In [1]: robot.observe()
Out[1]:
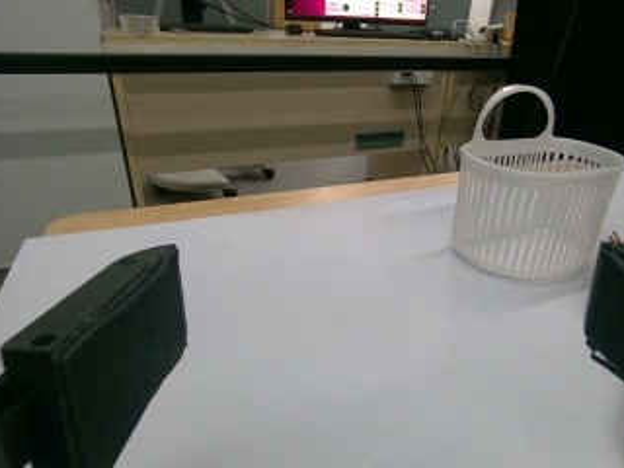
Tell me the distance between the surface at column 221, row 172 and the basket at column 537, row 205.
About 201.1 centimetres

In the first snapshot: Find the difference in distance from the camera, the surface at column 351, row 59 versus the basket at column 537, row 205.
About 84.5 centimetres

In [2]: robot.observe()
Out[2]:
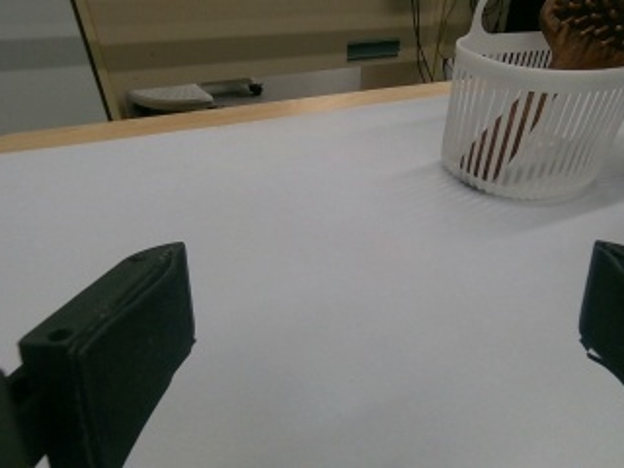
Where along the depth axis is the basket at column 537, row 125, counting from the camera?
About 25.8 centimetres

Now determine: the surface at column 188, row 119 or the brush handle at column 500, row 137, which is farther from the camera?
The surface at column 188, row 119

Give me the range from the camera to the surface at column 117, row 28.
About 120.5 centimetres

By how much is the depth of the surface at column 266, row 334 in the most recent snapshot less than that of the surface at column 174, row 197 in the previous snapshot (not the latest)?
178.2 centimetres

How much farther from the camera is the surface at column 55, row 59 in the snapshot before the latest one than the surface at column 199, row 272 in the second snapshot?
66.4 centimetres

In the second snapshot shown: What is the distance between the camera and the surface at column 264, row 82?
About 220.7 centimetres

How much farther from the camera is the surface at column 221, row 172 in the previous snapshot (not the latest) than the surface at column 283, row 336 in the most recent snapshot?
198.6 centimetres

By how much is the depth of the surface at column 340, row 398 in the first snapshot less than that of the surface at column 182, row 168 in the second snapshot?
10.5 centimetres

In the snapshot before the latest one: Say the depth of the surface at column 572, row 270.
About 33.6 centimetres

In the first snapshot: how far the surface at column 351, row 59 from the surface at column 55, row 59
About 69.1 centimetres

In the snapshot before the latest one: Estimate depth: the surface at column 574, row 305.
About 30.4 centimetres

